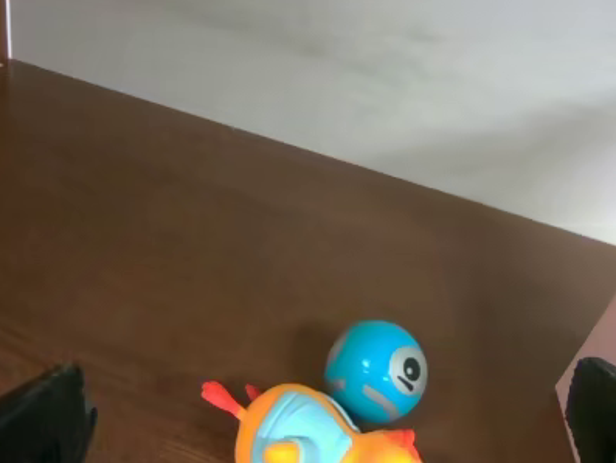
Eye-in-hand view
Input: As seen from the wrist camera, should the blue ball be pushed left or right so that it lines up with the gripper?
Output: left
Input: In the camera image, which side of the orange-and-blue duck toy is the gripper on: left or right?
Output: right
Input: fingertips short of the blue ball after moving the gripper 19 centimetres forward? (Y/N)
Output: N
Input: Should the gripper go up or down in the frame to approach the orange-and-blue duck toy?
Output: down
